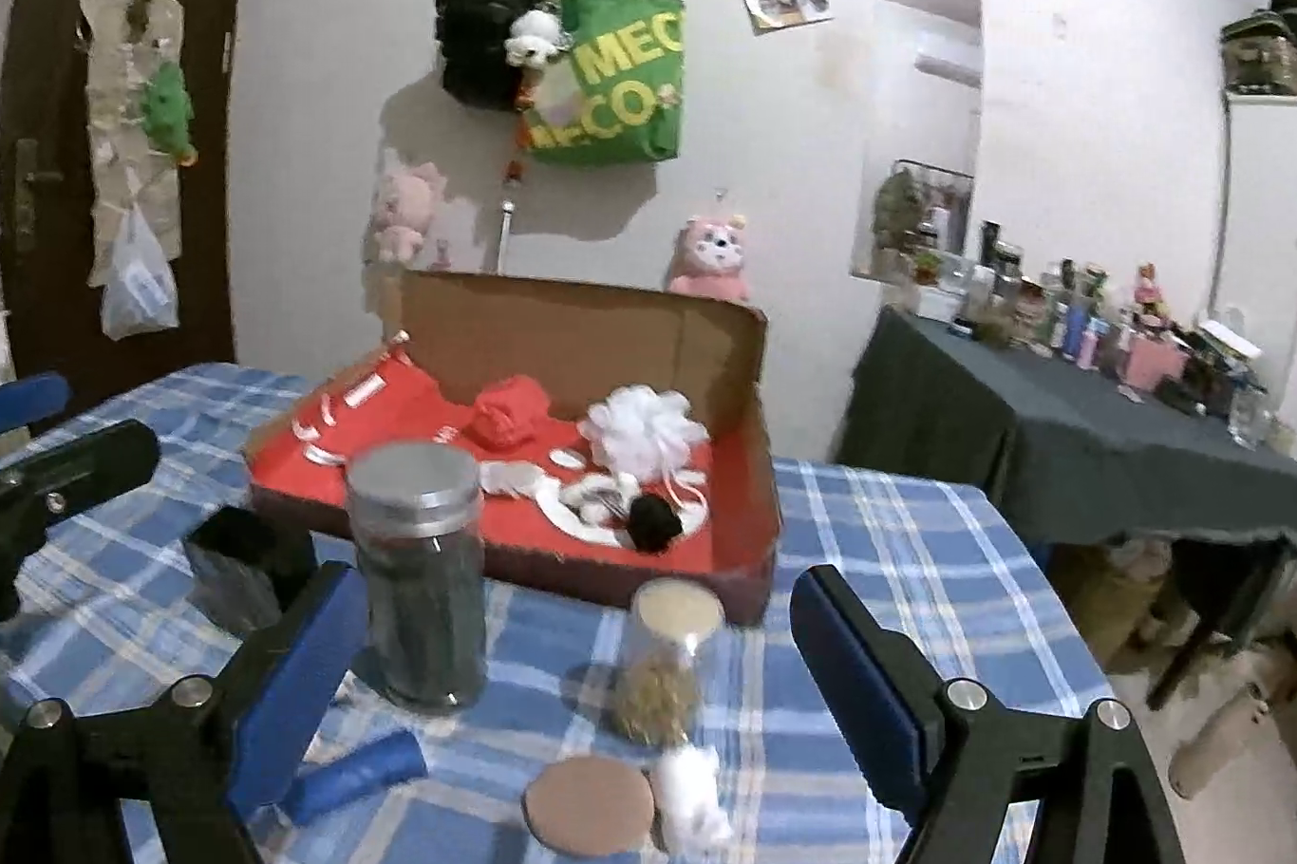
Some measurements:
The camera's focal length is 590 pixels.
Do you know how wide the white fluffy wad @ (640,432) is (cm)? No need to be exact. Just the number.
9
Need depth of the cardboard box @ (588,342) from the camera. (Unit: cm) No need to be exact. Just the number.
56
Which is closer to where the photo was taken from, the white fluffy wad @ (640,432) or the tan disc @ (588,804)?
tan disc
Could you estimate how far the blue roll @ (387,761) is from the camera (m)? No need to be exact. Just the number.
0.21
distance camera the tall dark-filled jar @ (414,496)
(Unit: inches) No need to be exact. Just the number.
8
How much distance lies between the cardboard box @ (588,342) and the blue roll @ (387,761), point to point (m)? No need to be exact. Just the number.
0.42
